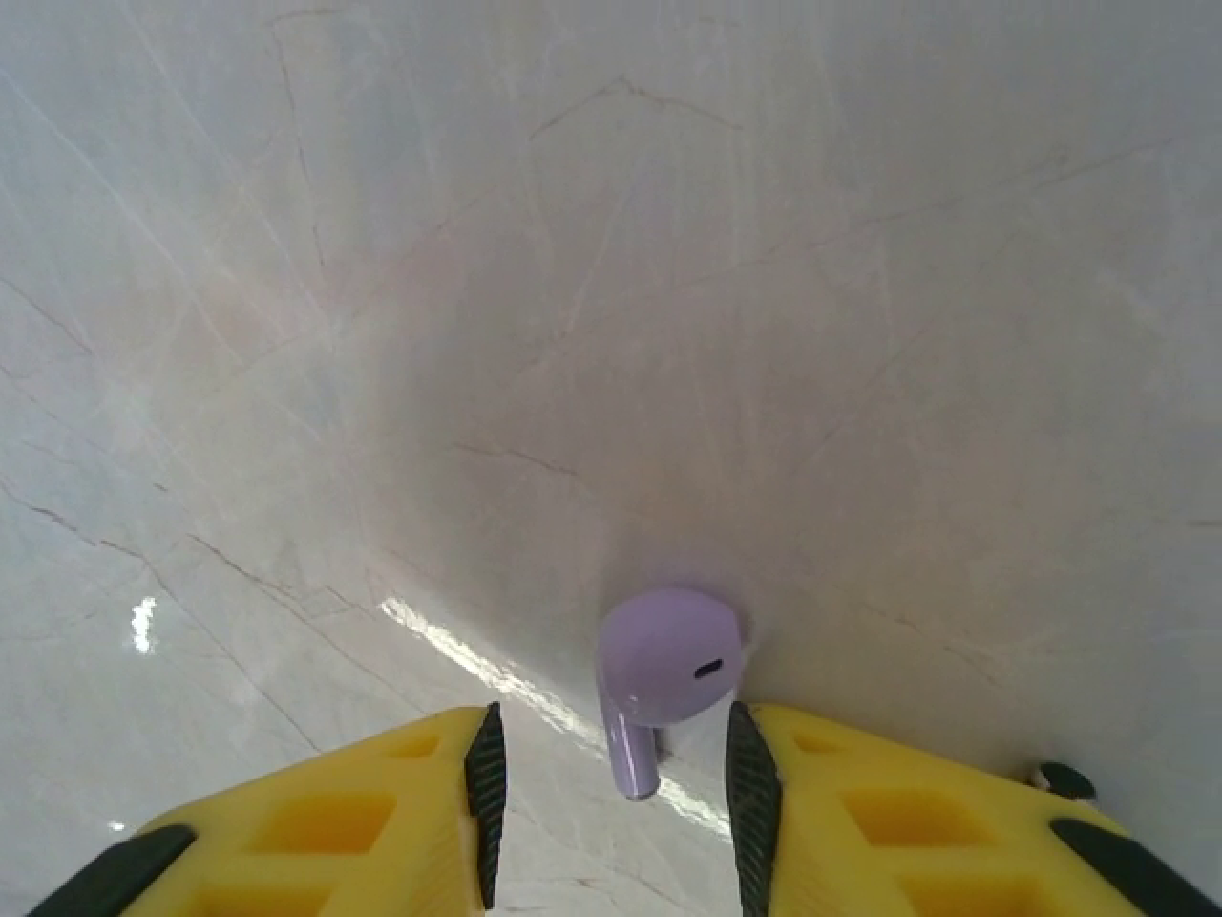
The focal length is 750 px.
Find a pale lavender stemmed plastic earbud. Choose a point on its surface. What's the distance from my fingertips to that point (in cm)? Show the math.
Where the fingertips would meet: at (613, 744), depth ≈ 9.3 cm
Pale lavender stemmed plastic earbud: at (669, 644), depth ≈ 8.5 cm
Ahead = object depth - fingertip depth = 8.5 - 9.3 = -0.8 cm
Right of the fingertips ≈ 0.6 cm
Down from the fingertips ≈ -1.4 cm
Distance = √(ahead² + right² + down²) = √((-0.8)² + 0.6² + (-1.4)²) = 1.7 cm
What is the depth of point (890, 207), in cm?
6.6
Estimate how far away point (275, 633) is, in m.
0.122
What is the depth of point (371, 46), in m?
0.079
